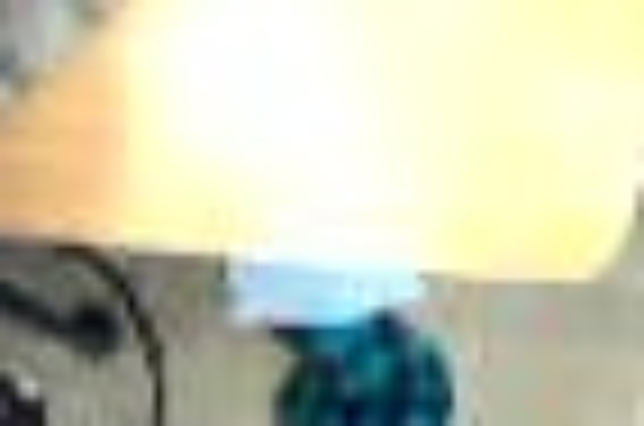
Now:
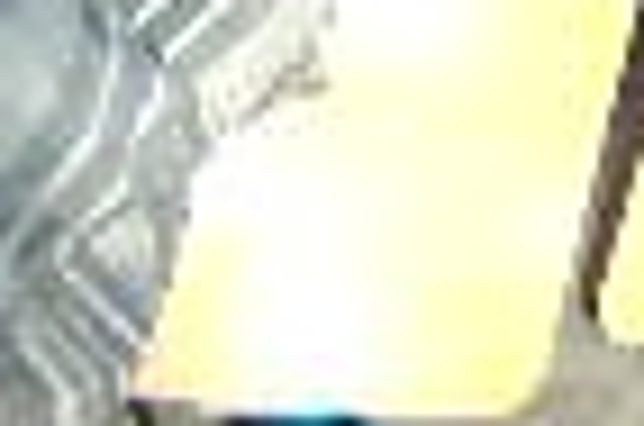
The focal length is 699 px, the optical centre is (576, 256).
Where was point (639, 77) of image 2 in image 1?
out of view
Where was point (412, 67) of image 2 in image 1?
out of view
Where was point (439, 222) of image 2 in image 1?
[520, 56]
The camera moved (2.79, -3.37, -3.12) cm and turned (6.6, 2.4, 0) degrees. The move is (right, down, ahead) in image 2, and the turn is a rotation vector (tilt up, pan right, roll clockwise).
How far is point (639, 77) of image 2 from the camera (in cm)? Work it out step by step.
In image 1: out of view, so can't triangulate
Depth by eye ≈ 43.9 cm
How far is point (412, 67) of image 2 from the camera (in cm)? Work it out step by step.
In image 1: out of view, so can't triangulate
Depth by eye ≈ 29.6 cm
